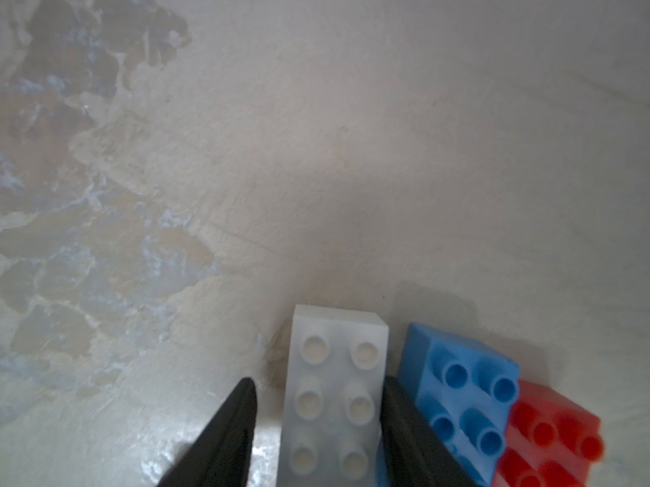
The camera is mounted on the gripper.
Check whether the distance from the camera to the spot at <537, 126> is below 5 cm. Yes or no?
No.
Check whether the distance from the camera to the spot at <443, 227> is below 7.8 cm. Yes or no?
No.
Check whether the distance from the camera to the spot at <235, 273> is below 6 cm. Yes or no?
No.
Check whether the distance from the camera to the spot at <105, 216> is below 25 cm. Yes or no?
Yes.
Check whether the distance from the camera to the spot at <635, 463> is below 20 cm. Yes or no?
Yes.
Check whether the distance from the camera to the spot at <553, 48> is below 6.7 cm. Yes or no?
No.
